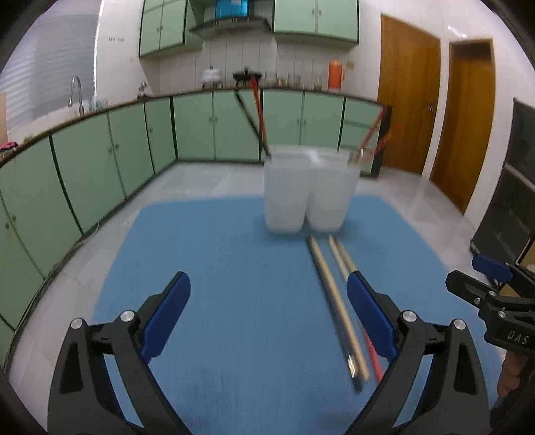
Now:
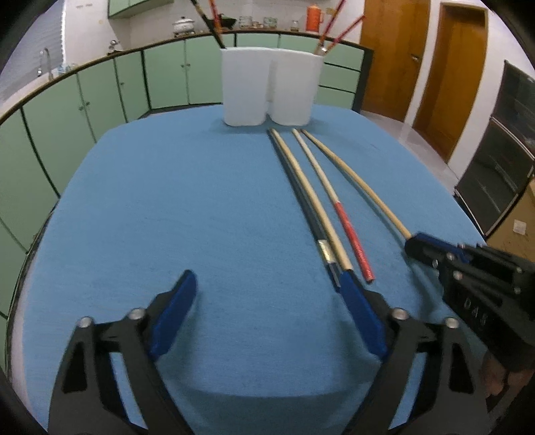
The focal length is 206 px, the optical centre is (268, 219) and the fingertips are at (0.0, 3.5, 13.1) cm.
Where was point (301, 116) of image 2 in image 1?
[336, 222]
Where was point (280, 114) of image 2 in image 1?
[317, 221]
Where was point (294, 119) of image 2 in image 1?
[329, 224]
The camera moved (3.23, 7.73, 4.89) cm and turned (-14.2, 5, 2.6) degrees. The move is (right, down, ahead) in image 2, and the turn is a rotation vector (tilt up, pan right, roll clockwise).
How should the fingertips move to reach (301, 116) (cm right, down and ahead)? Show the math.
In image 1: (336, 222)
Lens distortion: too large to triangulate
Estimated depth ≈ 29.1 cm
Right of the camera ≈ 5.1 cm
Down from the camera ≈ -16.1 cm
From the fingertips = (right, down, depth) − fingertips = (5.1, -16.1, 29.1) − (0.0, 3.5, 13.1) = (5.1, -19.6, 16.0) cm
Would the fingertips close on that exact spot? no
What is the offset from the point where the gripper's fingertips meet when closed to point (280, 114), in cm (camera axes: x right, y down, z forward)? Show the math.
In image 1: (317, 221)
Lens distortion: too large to triangulate
Estimated depth ≈ 28.8 cm
Right of the camera ≈ 1.7 cm
Down from the camera ≈ -16.1 cm
From the fingertips = (right, down, depth) − fingertips = (1.7, -16.1, 28.8) − (0.0, 3.5, 13.1) = (1.7, -19.6, 15.7) cm
Would the fingertips close on that exact spot? no
